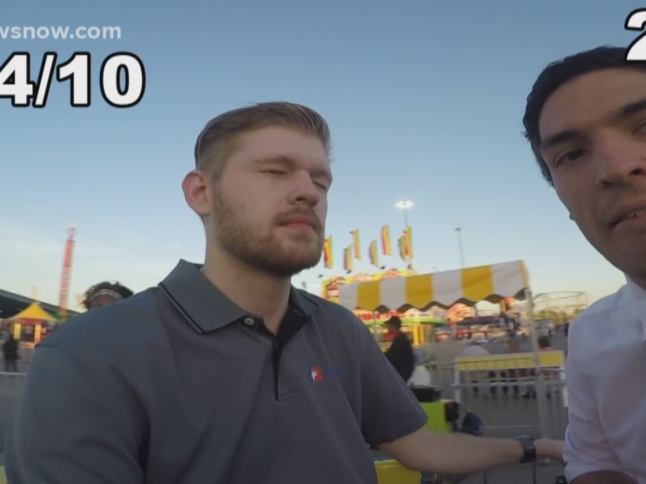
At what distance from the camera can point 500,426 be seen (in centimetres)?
657

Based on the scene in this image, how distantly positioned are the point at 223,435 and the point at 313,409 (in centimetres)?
25

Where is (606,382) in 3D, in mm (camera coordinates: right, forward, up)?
(744, 1263, -371)

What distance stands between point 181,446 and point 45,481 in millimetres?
257

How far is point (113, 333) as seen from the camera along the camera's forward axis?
1.16 metres

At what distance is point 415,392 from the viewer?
140 inches

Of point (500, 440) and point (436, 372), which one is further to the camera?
point (436, 372)

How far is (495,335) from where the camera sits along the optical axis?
2383 cm

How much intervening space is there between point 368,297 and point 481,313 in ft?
92.4

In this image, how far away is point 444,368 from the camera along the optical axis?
32.8 ft

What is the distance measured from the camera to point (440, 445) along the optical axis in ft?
5.53

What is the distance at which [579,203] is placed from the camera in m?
1.10

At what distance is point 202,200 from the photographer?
1.50 meters

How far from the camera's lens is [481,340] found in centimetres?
1427

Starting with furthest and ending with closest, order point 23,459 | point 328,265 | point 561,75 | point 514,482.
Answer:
point 328,265 → point 514,482 → point 561,75 → point 23,459

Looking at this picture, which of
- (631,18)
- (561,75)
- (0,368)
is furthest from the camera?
(0,368)

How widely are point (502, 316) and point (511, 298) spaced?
806 inches

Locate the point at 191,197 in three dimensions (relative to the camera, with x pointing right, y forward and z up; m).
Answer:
(-0.39, 1.51, 0.13)

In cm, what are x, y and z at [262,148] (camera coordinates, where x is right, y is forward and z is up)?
(-17, 141, 26)

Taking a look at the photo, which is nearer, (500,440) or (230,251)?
(230,251)

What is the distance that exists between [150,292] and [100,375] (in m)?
0.34

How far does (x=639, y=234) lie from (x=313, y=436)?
885 mm

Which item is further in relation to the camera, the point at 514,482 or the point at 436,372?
the point at 436,372
